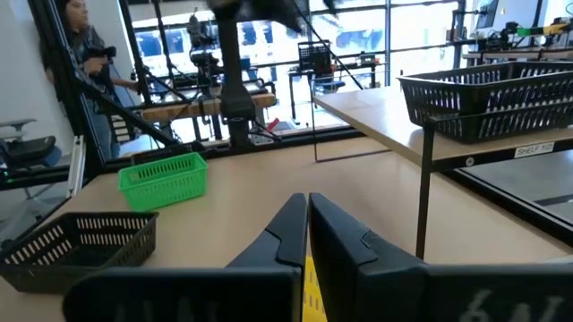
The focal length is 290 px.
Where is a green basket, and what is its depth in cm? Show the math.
Location: (162, 182)
Opposite edges: (122, 192), (205, 173)
Apparent span = sqrt((205 - 122)^2 + (192 - 173)^2) = 85 px
Physical span ≈ 13.8 cm
Distance from the camera = focal length * physical span / apparent span = 290 * 13.8 / 85 = 47.1 cm
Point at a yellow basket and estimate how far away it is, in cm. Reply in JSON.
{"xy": [313, 309], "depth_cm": 27.1}
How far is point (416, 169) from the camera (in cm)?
54.2
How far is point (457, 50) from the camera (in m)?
2.929
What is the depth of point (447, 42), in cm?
290.3
